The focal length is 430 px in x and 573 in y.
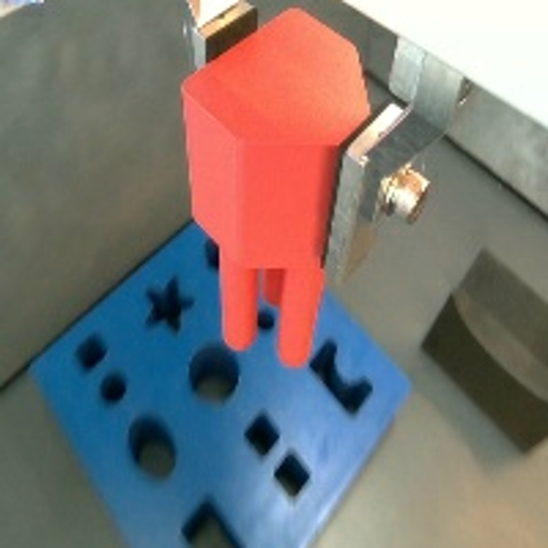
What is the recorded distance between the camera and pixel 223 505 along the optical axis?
31.1 centimetres

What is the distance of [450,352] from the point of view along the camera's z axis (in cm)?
41.8

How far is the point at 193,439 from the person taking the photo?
0.331 m

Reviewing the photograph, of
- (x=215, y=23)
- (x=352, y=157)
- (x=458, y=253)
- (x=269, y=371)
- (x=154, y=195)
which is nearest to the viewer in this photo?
(x=352, y=157)

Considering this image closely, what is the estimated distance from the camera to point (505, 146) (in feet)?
1.831

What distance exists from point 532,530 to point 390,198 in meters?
0.365

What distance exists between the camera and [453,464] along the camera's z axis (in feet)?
1.294

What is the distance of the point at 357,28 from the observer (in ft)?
1.998

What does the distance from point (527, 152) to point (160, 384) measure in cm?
48.9

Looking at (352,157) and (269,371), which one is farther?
(269,371)

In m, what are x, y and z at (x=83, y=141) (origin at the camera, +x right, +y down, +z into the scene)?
(-0.177, -0.093, 0.391)

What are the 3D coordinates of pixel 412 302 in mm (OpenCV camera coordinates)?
(149, 23, 470)

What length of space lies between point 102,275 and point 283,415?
21.4cm

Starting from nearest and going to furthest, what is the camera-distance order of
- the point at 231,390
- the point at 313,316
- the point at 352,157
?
the point at 352,157 → the point at 313,316 → the point at 231,390

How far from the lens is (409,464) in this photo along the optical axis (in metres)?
0.390

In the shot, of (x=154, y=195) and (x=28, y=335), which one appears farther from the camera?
(x=154, y=195)

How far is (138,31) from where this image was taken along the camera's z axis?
41.3cm

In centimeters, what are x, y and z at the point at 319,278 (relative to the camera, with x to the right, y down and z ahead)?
(1.7, 0.1, 16.8)

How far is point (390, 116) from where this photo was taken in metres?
0.118

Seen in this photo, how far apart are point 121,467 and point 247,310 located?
0.635 feet

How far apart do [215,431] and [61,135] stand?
23.9 cm

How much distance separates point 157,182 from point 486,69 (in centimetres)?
41.4
